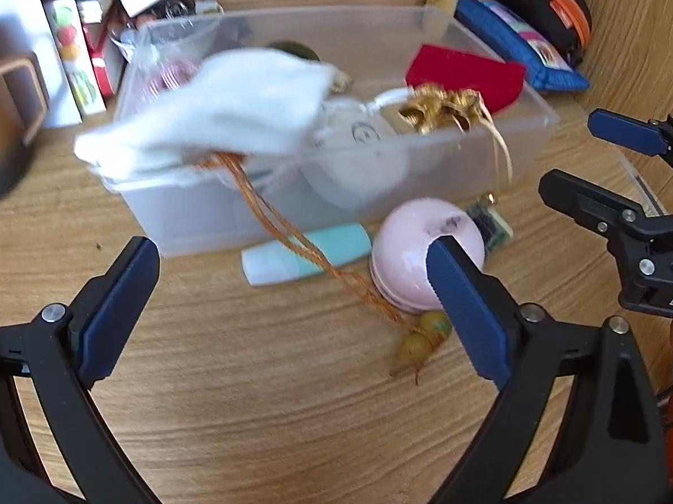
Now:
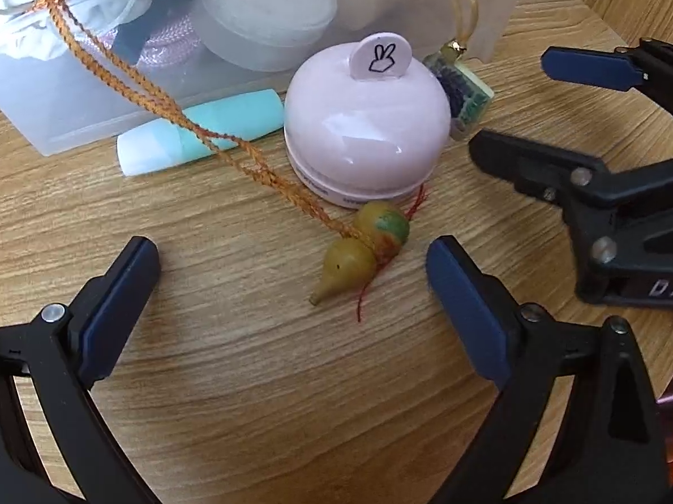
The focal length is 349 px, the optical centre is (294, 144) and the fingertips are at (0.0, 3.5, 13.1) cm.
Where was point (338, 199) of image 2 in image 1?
[407, 308]
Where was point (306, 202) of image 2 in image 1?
[388, 310]
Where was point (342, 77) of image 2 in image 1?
[415, 227]
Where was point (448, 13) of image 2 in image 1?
[489, 170]
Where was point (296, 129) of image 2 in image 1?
[381, 260]
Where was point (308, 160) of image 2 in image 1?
[389, 282]
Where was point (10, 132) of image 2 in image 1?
[116, 223]
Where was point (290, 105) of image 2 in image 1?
[379, 243]
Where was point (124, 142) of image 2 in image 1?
[250, 257]
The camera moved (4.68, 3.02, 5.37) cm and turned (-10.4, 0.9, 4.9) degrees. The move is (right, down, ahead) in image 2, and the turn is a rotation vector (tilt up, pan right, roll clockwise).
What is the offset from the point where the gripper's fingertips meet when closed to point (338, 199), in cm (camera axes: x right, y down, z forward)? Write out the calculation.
Match in image 1: (407, 308)
Lens distortion: too large to triangulate
Estimated depth: about 11.9 cm
Right of the camera = (x - centre x) * depth / focal length = (338 - 294) * 11.9 / 349 = 1.5 cm
Down from the camera = (y - centre y) * depth / focal length = (199 - 144) * 11.9 / 349 = 1.9 cm
From the fingertips = (right, down, depth) - fingertips = (1.5, 1.9, 11.9) - (0.0, 3.5, 13.1) = (1.5, -1.6, -1.2) cm
Between the fingers? no
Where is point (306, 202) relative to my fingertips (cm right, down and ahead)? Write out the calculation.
Match in image 1: (388, 310)
Lens distortion: too large to triangulate
Estimated depth: about 12.5 cm
Right of the camera = (x - centre x) * depth / focal length = (306 - 294) * 12.5 / 349 = 0.4 cm
Down from the camera = (y - centre y) * depth / focal length = (202 - 144) * 12.5 / 349 = 2.1 cm
From the fingertips = (right, down, depth) - fingertips = (0.4, 2.1, 12.5) - (0.0, 3.5, 13.1) = (0.4, -1.4, -0.6) cm
Between the fingers? maybe
